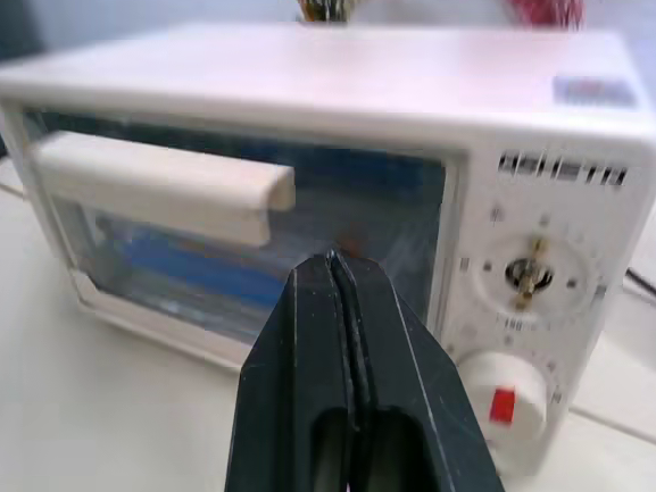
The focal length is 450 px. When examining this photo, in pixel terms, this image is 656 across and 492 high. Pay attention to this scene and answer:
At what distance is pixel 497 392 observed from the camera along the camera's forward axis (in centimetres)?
19.1

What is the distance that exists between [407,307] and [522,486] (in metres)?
0.214

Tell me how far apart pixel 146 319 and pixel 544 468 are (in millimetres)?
255

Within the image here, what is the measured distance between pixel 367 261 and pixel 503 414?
0.484ft

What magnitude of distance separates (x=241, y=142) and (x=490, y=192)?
4.52 inches

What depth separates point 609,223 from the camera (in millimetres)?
154

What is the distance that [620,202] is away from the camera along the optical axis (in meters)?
0.150

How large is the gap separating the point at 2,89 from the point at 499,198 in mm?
264

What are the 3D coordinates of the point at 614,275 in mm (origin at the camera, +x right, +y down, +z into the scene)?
(103, 11, 165)

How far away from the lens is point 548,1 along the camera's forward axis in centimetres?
46.6

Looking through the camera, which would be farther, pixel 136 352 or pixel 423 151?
pixel 136 352

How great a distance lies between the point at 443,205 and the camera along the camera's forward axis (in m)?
0.183

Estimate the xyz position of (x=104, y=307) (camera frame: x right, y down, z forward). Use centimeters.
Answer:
(-16.0, 4.4, 31.3)

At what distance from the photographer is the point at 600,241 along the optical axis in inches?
6.22

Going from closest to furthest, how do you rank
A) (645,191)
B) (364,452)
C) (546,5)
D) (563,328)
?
(364,452)
(645,191)
(563,328)
(546,5)

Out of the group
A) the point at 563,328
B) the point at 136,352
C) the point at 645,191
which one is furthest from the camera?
the point at 136,352

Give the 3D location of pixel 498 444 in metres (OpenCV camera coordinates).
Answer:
(0.080, 0.094, 0.215)

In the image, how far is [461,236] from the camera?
0.182 meters

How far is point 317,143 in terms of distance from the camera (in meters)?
0.193

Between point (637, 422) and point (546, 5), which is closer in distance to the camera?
point (637, 422)

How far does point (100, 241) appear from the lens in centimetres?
30.8

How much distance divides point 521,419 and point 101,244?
0.279 meters

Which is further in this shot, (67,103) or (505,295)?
(67,103)
